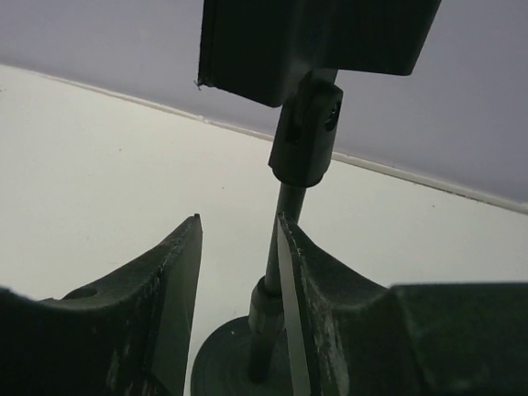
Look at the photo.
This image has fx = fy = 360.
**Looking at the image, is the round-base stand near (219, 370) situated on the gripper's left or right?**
left

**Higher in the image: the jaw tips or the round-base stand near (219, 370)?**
the jaw tips

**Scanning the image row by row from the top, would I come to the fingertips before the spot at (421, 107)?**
no

